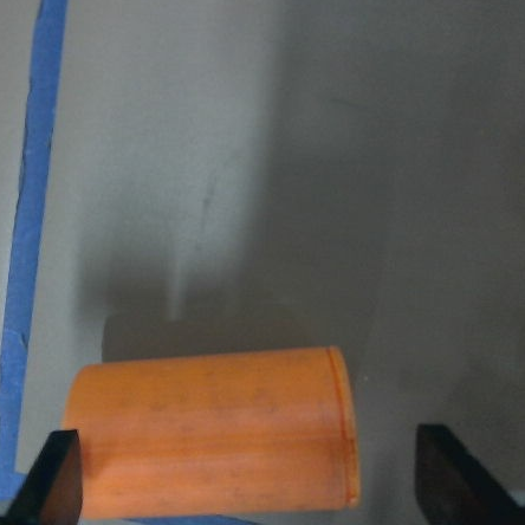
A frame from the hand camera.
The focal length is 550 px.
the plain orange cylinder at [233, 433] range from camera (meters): 0.145
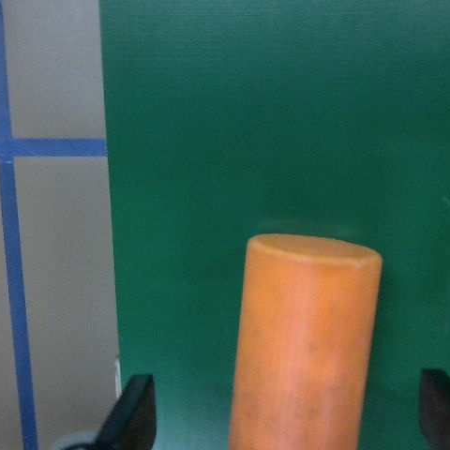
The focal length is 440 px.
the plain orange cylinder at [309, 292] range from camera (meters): 0.135
